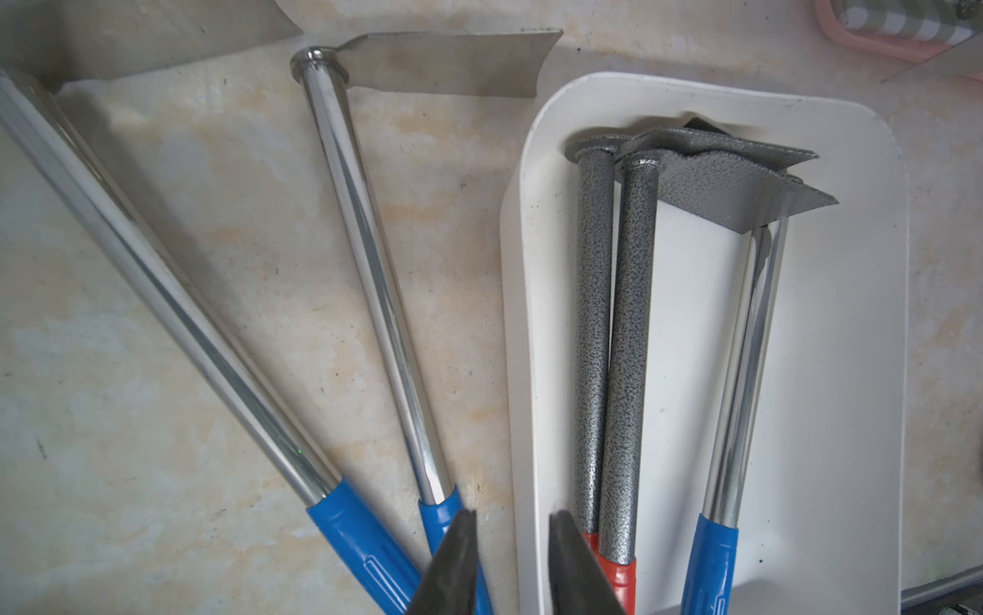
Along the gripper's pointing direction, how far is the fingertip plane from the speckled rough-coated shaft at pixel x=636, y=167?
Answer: ~6.5 inches
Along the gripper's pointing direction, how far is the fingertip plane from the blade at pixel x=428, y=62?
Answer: ~6.6 inches
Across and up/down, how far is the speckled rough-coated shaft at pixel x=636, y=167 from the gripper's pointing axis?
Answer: Right 3.3 inches, up 2.7 inches
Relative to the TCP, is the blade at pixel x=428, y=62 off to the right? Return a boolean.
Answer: False
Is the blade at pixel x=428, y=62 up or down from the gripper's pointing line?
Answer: Up
